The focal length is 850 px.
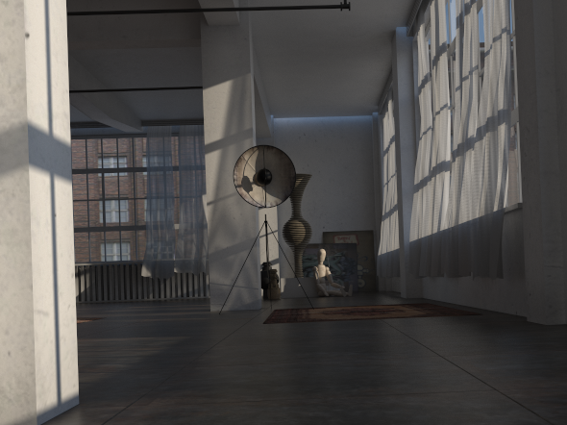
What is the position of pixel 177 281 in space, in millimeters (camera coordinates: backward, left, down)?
(-19000, 2328, 1525)

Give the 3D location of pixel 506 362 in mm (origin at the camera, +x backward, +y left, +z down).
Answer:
(-3214, -865, 582)

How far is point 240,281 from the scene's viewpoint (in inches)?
408

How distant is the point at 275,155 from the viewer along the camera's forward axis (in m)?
10.0

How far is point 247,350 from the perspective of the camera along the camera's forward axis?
14.3ft

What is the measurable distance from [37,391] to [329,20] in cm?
1045

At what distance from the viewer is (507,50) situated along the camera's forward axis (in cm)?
649

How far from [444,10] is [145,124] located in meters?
10.8

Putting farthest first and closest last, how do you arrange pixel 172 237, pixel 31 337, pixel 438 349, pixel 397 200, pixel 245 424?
1. pixel 172 237
2. pixel 397 200
3. pixel 438 349
4. pixel 31 337
5. pixel 245 424

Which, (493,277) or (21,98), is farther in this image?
(493,277)

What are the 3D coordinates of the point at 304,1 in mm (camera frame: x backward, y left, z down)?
(-11315, -278, -2749)

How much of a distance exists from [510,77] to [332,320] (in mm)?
2382

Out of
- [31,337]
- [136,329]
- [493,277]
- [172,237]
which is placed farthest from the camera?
[172,237]

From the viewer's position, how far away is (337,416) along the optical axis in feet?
7.09

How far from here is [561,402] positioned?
7.22 ft

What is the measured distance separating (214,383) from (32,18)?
1354 mm

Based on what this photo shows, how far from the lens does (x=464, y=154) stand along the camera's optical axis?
793 cm

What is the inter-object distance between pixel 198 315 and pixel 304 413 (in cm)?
698

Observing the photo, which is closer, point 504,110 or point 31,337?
point 31,337

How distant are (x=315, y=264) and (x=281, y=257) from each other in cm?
83

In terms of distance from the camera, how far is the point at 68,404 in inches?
101

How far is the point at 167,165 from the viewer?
19.3 meters
